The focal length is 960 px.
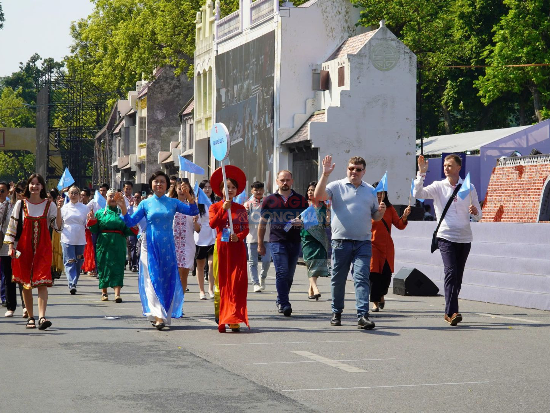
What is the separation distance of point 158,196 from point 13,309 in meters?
2.99

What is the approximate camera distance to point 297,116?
3534cm

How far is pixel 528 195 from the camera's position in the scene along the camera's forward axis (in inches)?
1294

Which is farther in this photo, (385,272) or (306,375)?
(385,272)

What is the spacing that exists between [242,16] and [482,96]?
55.0ft

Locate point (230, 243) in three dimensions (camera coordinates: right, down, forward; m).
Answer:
(-0.52, 0.44, 11.28)

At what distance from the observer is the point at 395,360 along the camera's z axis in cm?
876

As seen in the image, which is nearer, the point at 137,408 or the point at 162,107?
the point at 137,408

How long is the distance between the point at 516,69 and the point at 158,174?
3764 cm

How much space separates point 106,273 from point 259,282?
329 centimetres

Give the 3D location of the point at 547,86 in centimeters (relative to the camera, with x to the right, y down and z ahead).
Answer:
(1360, -597, 4796)

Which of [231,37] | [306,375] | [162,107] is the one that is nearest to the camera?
[306,375]

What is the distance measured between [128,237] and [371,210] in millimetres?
13915

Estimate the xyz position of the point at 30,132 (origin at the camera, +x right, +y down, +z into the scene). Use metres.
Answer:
(-16.67, -5.02, 65.66)

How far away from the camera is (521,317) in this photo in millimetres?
12514

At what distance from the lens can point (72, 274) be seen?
17.6 m

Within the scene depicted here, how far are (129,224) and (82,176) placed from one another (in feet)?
208

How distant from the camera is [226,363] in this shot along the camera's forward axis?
8.66 metres

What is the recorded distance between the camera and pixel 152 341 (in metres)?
10.3

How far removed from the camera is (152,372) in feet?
26.8

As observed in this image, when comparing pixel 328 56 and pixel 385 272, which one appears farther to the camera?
pixel 328 56

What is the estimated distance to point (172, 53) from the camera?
168ft

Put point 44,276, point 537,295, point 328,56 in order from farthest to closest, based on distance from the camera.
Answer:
point 328,56
point 537,295
point 44,276
